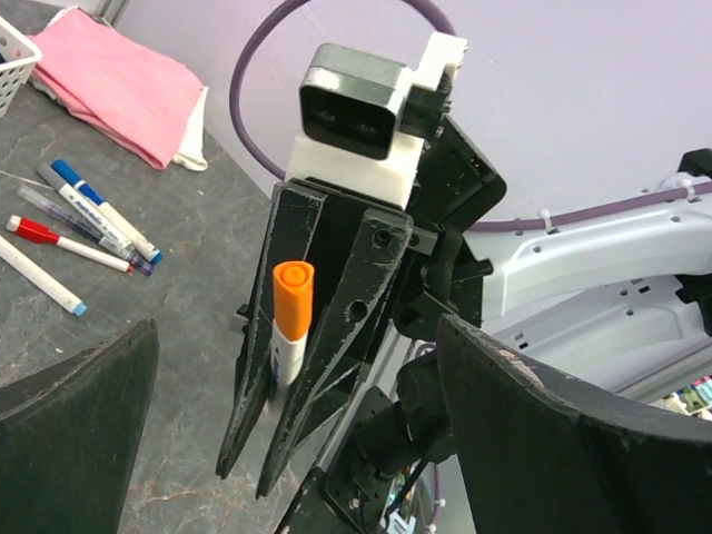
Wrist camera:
### If the blue pen @ column 63, row 169 were put where the orange cap @ column 293, row 273 is and the orange cap @ column 293, row 273 where the blue pen @ column 63, row 169 is, would the orange cap @ column 293, row 273 be moving away from the camera?
yes

### I want to add a text label beside the blue pen @ column 63, row 169 on its side away from the gripper. Should it go to the right or left of the blue pen @ column 63, row 169?
left

### Hooking the blue pen @ column 63, row 169 and towing it leftward across the picture would take it which way, away from the centre or toward the centre?
away from the centre

### If this scene were split into depth-ordered layers for compositing, would the layer for the orange cap @ column 293, row 273 sit below the layer for the blue pen @ column 63, row 169?
no

### Would pushing the orange cap @ column 293, row 273 to the right, as seen from the camera, move it toward the red pen @ column 25, row 227?
no

### To crop the red pen @ column 25, row 227 out of this picture while leaving the orange cap @ column 293, row 273 in, which edge, left or right, should the crop come from?
left

